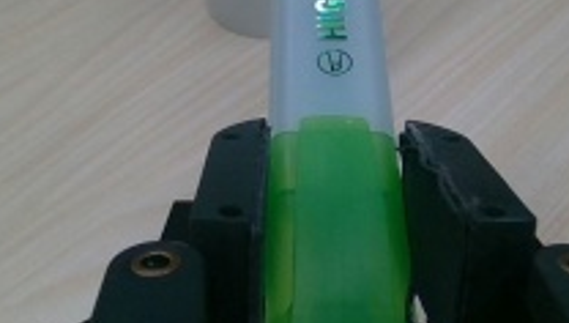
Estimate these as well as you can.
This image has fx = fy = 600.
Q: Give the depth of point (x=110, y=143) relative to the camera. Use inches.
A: Approx. 9.9 inches.
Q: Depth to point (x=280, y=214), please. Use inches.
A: Approx. 3.6 inches.
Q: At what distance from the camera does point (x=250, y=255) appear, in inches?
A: Approx. 3.0 inches.
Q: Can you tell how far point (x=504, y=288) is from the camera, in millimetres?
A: Approx. 77 millimetres.
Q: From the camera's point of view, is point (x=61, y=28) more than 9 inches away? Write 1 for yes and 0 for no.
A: 1
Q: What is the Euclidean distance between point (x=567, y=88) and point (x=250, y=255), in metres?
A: Approx. 0.209 metres.
